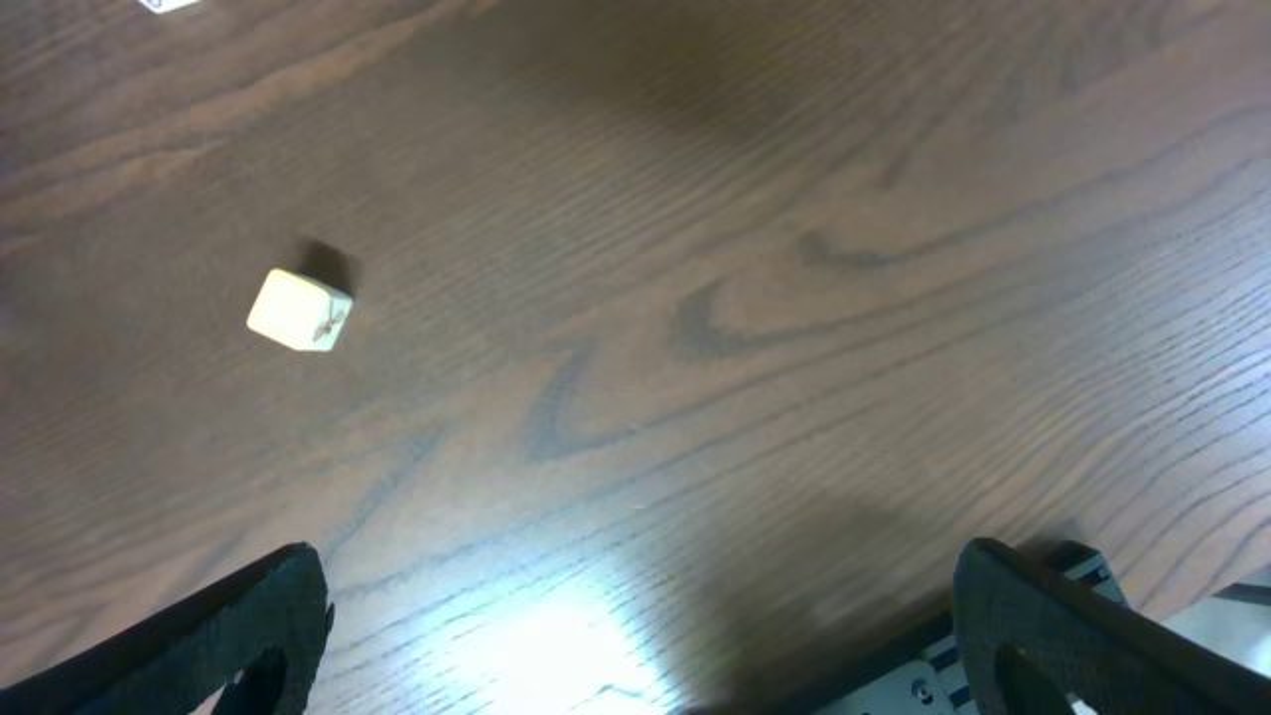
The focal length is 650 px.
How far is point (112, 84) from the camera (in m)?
0.326
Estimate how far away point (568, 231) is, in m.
0.330
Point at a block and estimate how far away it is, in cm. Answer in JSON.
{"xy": [298, 316], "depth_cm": 29.7}
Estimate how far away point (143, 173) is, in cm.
32.6
